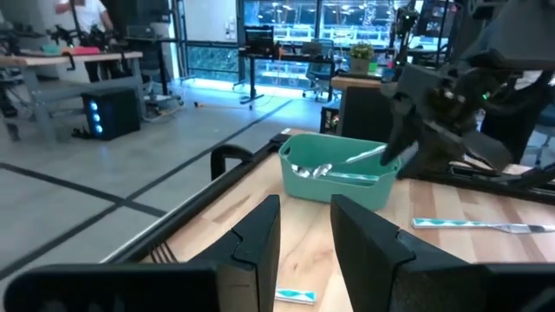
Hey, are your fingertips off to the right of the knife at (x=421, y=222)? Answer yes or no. no
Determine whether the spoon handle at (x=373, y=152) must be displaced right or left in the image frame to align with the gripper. left
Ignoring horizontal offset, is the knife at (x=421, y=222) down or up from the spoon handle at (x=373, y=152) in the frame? down
